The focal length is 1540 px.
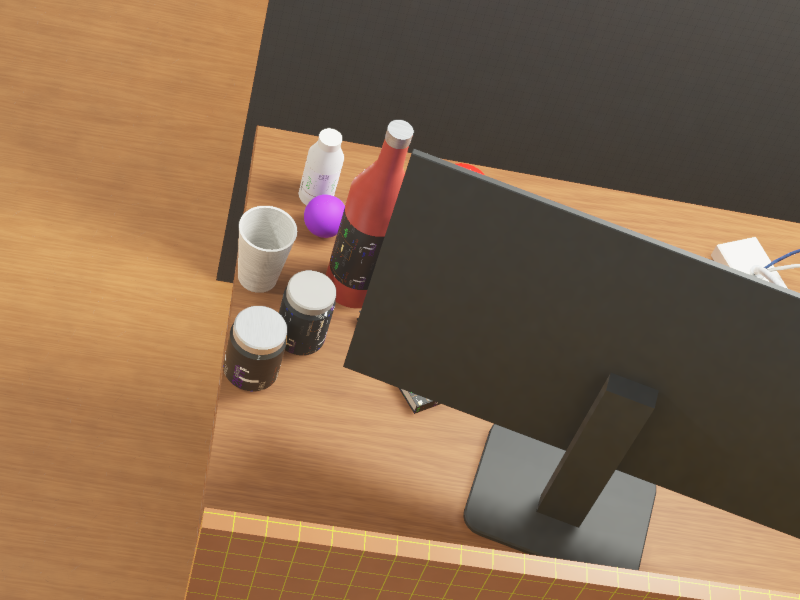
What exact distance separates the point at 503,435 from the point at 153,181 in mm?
1204

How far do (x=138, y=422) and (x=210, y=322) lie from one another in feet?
0.803

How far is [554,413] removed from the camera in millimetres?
1737

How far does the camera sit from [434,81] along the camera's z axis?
2350 millimetres

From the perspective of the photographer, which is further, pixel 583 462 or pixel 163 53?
pixel 163 53

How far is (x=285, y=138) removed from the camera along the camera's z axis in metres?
2.133

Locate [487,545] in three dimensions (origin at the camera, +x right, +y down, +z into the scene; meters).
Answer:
(0.103, 0.290, 1.817)

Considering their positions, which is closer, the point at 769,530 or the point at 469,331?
the point at 469,331

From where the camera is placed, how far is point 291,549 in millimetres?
1376

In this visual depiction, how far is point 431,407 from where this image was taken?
1.917 meters

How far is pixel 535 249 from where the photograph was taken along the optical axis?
1.544 meters

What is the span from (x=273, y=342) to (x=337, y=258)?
0.174 m

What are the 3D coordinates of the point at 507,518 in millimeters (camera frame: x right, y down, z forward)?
(128, 261, 1833)

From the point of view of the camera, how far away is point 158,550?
2.436 meters

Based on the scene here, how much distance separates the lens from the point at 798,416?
1618 millimetres

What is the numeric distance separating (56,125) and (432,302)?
4.818ft

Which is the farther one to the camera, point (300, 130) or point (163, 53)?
point (163, 53)
